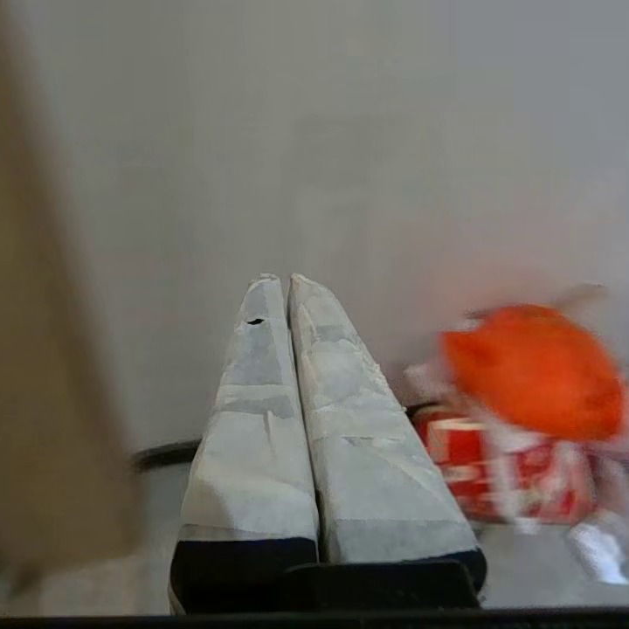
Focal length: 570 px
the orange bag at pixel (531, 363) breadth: 23.0 cm
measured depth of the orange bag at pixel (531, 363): 69.2 cm
